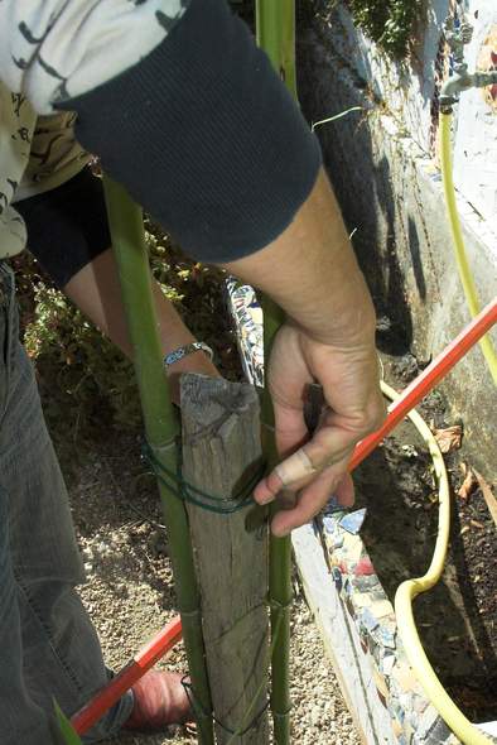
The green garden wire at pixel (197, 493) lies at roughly 48.3 in from the camera.
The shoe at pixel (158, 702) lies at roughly 73.3 in from the camera.
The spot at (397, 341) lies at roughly 98.4 in from the camera.
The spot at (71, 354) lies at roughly 87.0 in from the camera.
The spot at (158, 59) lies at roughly 37.8 in from the camera.
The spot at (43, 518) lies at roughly 62.0 in from the camera.
